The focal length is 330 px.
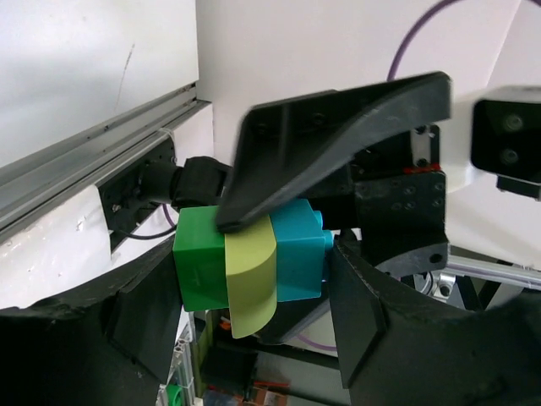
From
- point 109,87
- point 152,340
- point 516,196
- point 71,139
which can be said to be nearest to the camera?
point 152,340

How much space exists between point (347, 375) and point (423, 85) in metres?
0.122

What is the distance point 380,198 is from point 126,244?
454mm

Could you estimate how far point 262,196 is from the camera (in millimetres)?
129

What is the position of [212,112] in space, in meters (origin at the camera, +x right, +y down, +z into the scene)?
(-0.133, -0.215, 0.760)

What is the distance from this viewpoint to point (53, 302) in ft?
0.240

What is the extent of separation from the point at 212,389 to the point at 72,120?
4789mm

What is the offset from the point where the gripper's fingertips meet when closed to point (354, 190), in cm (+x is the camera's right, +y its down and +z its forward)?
(5.5, -2.6, 4.6)

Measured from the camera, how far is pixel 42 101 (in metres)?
0.336

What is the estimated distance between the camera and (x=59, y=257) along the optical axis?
38.7 cm

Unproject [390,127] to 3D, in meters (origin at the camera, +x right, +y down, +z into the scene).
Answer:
(0.055, -0.036, 0.150)

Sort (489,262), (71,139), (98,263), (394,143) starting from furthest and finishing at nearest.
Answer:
(489,262) → (98,263) → (71,139) → (394,143)

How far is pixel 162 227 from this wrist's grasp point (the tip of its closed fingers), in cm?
53.0

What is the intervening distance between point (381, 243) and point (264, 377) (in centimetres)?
500.3

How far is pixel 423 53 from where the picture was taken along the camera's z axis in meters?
0.587

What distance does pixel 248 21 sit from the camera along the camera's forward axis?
2.121 ft

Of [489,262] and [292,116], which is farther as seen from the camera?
[489,262]

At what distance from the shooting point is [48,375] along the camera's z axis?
58 millimetres

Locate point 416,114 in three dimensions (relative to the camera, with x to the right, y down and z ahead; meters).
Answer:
(0.067, -0.042, 0.151)

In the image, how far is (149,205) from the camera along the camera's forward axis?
1.889 feet

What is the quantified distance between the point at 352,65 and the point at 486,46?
0.729ft

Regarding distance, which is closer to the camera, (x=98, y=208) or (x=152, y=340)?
(x=152, y=340)

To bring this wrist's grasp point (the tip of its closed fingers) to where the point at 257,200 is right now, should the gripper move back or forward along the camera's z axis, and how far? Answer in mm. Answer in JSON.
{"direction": "back", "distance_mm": 22}

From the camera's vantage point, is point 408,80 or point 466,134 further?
point 466,134

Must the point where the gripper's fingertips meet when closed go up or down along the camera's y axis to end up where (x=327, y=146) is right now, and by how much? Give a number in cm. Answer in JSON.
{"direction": "up", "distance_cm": 4.2}

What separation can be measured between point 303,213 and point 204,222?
4.1 centimetres

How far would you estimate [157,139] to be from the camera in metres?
0.558
